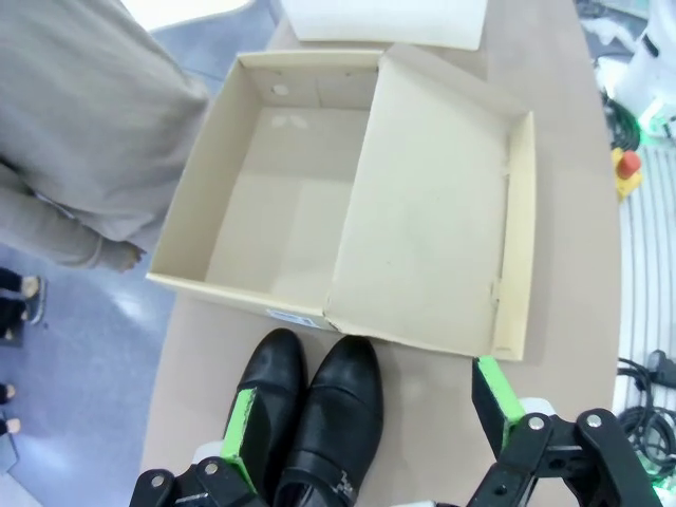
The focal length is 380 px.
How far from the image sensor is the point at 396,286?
1.217 ft

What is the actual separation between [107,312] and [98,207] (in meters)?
1.352

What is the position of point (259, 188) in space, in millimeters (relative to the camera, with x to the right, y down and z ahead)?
(-117, -103, 540)

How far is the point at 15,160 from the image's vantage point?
0.372 metres

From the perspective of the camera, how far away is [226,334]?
0.485 m

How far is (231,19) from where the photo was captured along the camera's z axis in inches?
75.21

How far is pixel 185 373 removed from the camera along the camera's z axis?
1.569ft

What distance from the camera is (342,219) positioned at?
504 mm

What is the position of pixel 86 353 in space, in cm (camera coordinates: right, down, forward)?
(-125.5, 46.1, 157.1)

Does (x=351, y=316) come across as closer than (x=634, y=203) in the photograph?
Yes

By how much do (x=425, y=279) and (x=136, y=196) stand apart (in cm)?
47.5

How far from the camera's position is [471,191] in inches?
17.38

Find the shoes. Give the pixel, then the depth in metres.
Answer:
[318, 417], 0.378 metres

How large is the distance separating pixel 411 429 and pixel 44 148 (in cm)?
59.1

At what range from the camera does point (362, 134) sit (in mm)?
539

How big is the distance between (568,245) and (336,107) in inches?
15.35

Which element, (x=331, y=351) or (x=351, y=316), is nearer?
(x=351, y=316)

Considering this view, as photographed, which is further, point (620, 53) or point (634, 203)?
point (620, 53)
